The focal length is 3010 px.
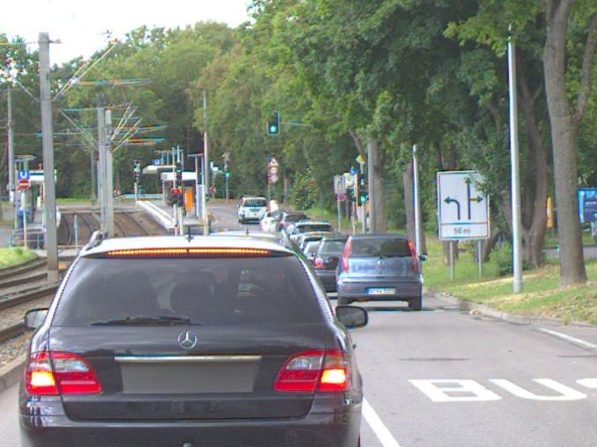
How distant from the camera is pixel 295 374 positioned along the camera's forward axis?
569 inches

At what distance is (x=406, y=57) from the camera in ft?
232

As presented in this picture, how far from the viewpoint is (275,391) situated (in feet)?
47.4

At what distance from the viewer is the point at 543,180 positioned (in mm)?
57984

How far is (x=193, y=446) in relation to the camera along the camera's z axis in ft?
47.3

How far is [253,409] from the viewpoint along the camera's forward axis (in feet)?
47.5

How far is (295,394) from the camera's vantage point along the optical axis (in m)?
14.5

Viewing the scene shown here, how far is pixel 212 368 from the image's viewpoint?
14548 mm

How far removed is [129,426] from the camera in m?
14.4
